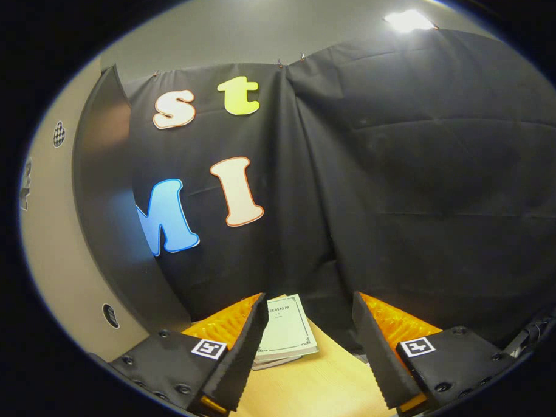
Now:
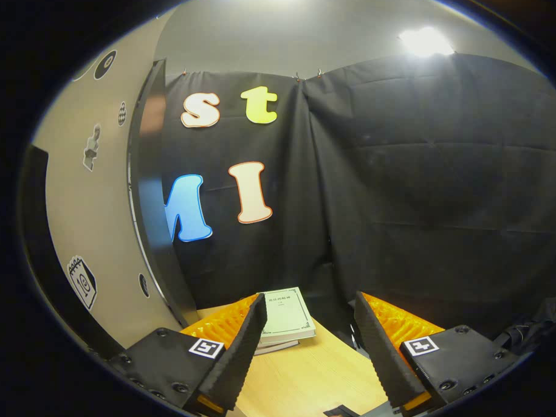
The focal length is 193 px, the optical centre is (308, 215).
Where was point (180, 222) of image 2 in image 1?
[164, 232]
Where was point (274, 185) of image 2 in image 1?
[264, 180]
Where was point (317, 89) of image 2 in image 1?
[301, 72]
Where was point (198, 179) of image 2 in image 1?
[177, 184]
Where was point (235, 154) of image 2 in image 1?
[216, 152]
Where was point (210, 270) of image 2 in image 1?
[204, 280]
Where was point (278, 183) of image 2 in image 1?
[268, 178]
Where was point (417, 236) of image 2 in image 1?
[429, 227]
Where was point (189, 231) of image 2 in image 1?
[174, 241]
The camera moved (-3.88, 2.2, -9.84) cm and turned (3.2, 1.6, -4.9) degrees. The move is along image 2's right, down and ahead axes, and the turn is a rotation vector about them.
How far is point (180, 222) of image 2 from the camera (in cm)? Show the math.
Match in image 1: (164, 232)
Lens distortion: too large to triangulate
Depth ~ 62.0 cm
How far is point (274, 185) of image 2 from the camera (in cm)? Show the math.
Match in image 1: (264, 180)
Lens distortion: too large to triangulate
Depth ~ 89.1 cm
